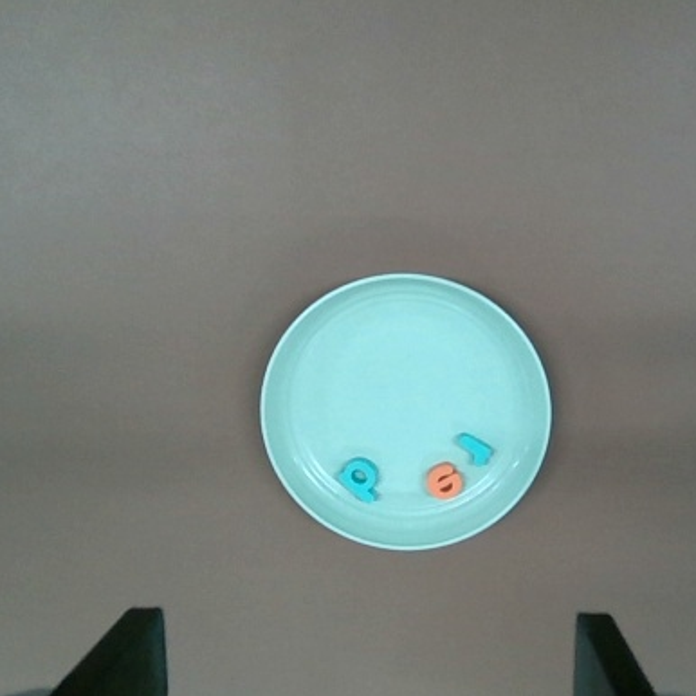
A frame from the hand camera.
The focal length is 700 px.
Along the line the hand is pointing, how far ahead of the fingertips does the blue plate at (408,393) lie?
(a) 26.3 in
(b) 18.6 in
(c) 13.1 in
c

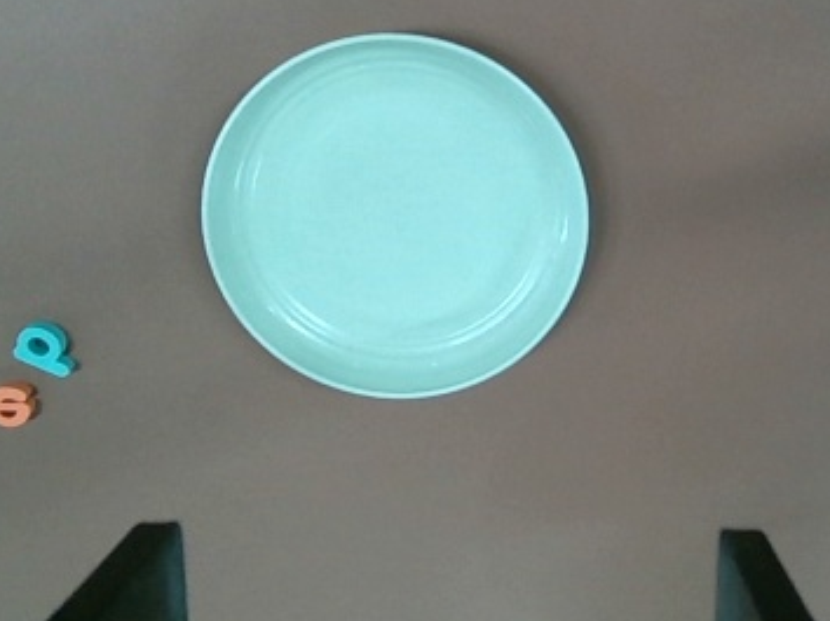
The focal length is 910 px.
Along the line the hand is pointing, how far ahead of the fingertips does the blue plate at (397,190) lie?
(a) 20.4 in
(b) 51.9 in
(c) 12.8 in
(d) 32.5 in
c

